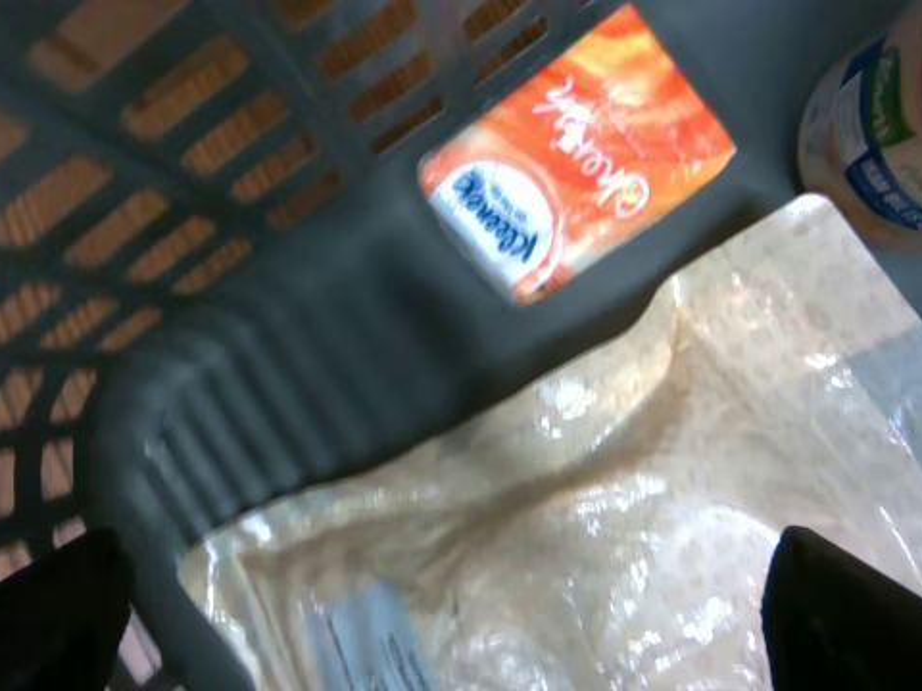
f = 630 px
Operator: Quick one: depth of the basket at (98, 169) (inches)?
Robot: 4.9 inches
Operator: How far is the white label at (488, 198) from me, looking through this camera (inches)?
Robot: 6.9 inches
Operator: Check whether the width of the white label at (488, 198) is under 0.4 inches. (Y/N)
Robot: N
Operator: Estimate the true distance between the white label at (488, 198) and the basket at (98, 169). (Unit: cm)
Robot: 9.8 centimeters
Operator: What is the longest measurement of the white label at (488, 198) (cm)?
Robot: 3.6 centimeters
